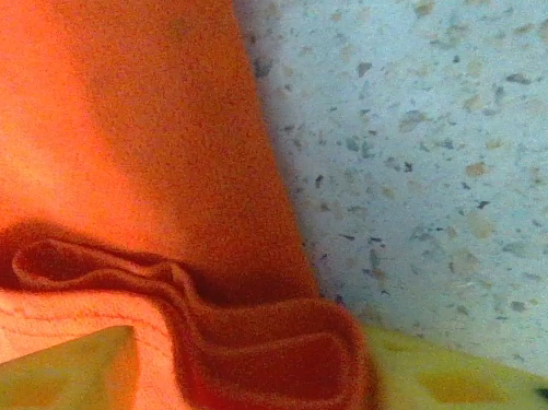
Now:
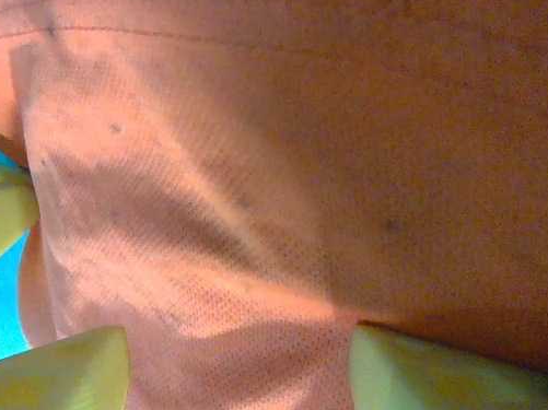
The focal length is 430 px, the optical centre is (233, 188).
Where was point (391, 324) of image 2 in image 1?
moved
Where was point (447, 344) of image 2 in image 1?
on the gripper
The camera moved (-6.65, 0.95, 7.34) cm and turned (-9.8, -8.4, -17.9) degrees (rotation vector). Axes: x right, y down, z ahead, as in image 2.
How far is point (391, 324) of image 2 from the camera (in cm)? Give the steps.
Same point in image 1: it moved, so can't triangulate
Estimated depth ~ 8.5 cm
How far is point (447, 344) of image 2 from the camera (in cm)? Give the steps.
Same point in image 1: it moves with the camera, so can't triangulate
Estimated depth ~ 7.8 cm
